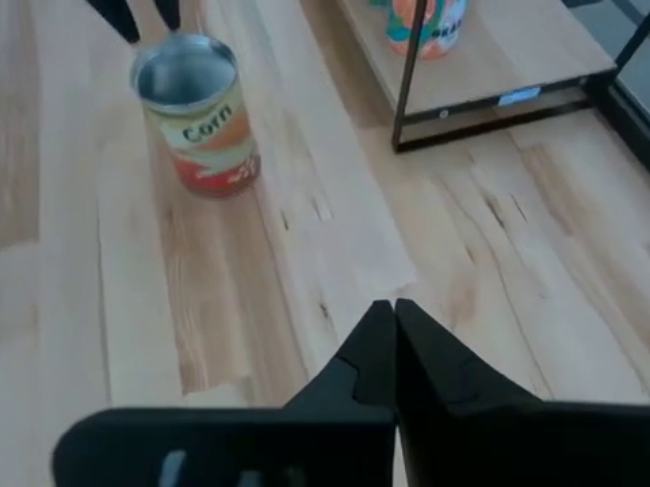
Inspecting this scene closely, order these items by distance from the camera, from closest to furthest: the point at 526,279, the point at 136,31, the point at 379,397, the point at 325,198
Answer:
the point at 379,397 < the point at 136,31 < the point at 526,279 < the point at 325,198

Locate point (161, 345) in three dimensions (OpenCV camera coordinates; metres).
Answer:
(-0.109, 0.069, 0.299)

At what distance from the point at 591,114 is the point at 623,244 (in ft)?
0.451

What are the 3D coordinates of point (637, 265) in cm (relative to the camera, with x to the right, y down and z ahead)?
(23.7, 1.7, 32.0)

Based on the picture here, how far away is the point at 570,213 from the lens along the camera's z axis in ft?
1.126

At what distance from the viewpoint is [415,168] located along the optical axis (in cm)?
36.7

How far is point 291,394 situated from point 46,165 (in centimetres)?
28.0

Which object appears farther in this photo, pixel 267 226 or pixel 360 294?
pixel 267 226

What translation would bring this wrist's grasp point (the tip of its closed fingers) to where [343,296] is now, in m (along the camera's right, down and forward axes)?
(-0.002, 0.019, 0.205)

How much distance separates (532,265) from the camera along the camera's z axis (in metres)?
0.322

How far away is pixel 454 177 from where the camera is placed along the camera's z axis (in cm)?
36.1

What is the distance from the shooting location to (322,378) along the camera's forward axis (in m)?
0.066

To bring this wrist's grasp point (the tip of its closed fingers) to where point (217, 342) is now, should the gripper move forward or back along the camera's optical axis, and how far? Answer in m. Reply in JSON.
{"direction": "forward", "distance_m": 0.191}

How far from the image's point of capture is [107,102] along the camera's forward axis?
0.409 metres

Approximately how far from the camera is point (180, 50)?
288 millimetres

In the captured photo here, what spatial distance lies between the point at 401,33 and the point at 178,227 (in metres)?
0.237

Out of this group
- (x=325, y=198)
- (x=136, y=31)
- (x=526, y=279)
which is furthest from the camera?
(x=325, y=198)

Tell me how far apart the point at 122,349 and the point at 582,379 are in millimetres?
307

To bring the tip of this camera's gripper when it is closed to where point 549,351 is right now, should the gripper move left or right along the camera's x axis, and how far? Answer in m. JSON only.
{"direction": "right", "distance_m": 0.137}

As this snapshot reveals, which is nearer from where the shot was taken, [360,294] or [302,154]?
[360,294]

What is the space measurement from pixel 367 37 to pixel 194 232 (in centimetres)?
22.3

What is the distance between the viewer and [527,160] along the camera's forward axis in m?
0.370

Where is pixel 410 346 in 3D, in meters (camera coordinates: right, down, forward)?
(0.015, 0.018, 0.078)

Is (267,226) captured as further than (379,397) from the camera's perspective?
Yes

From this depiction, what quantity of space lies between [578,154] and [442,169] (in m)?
0.124

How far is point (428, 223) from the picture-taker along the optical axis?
0.341 m

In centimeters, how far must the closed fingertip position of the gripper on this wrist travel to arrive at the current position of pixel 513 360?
22.0
